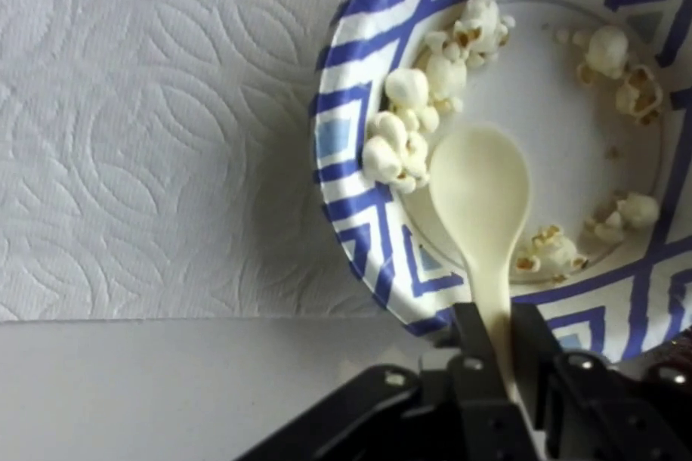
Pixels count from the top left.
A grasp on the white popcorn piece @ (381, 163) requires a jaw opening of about 13 mm.
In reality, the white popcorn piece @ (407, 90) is 13 mm wide.
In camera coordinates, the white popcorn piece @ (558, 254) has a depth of 196 mm.
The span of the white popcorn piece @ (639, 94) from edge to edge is 15 mm.
